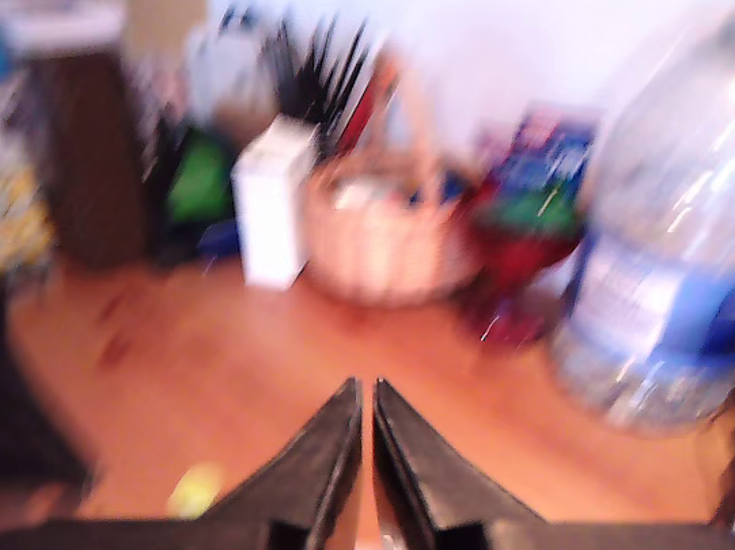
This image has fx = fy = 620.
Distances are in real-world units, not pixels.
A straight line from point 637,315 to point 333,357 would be 11.1 inches long.
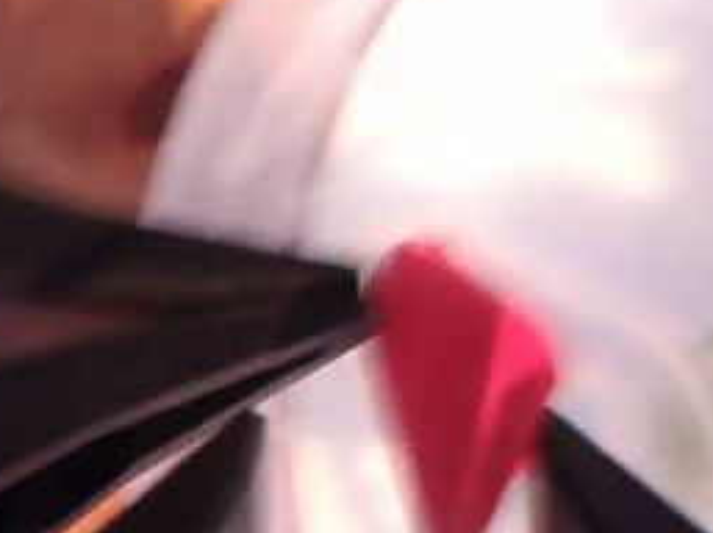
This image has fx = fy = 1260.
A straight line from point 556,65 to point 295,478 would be 3.8 inches long.
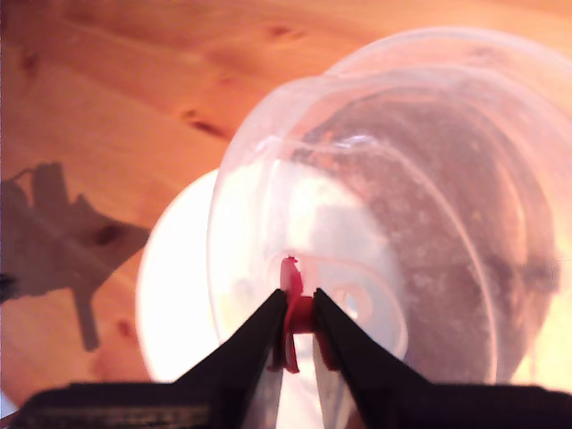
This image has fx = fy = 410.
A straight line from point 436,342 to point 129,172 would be 11.1 inches long.
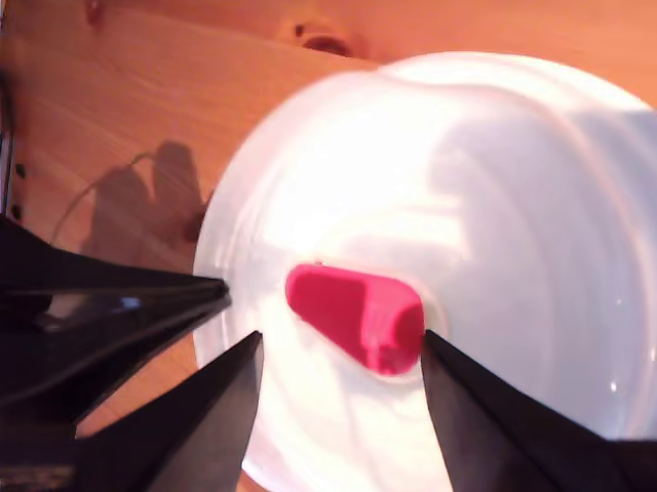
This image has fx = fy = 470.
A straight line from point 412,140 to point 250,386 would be 5.0 inches long.
